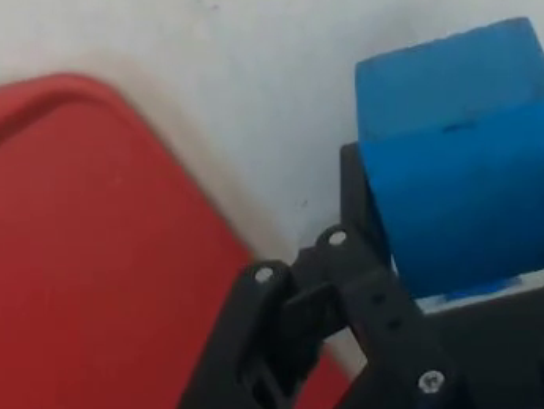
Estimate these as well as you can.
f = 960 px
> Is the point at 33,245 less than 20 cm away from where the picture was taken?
no
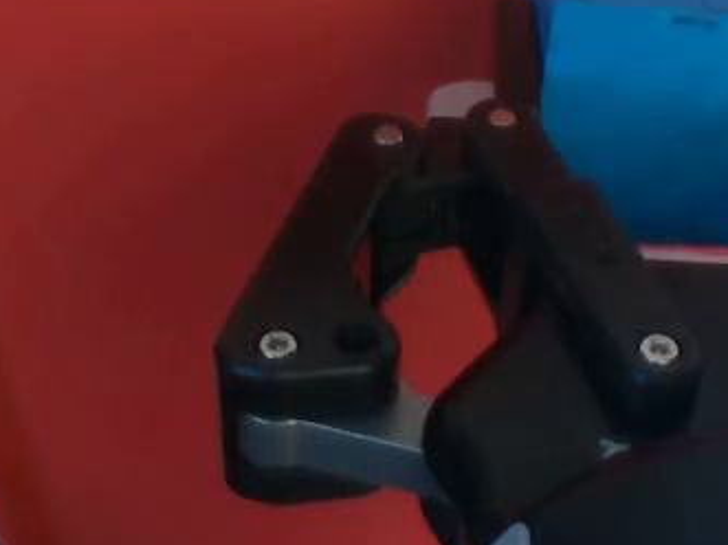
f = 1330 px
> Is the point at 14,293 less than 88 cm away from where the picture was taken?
yes
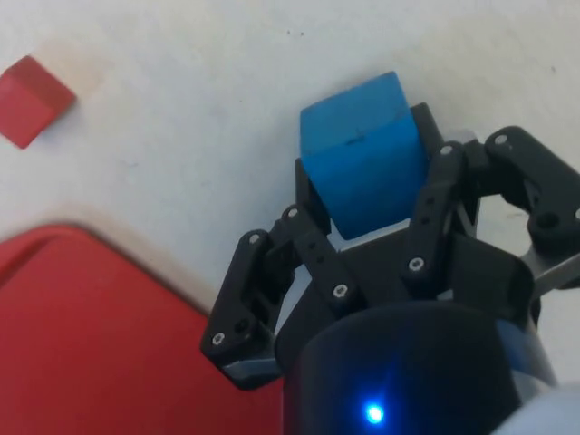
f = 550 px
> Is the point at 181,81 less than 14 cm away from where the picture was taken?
no
